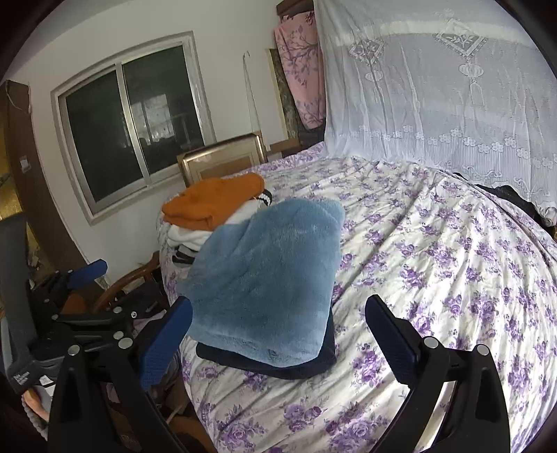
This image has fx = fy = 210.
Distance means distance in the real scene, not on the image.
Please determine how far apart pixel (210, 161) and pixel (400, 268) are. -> roughly 1.444 m
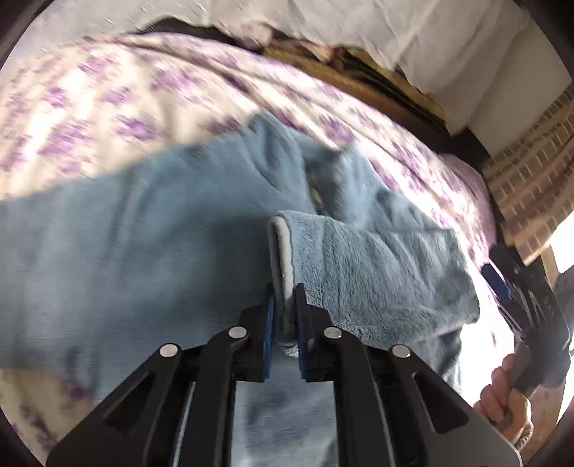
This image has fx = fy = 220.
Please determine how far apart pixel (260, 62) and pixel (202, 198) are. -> roughly 0.260 m
